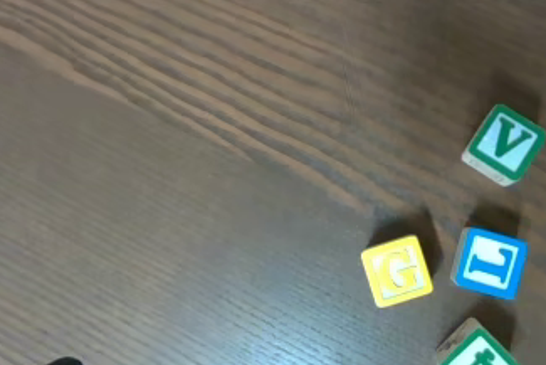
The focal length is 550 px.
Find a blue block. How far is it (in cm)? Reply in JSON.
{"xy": [489, 259], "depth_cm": 27.1}
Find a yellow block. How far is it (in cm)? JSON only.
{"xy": [393, 259], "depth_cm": 27.6}
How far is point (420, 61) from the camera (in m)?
0.310
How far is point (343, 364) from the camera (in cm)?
30.5
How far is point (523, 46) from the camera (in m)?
0.305
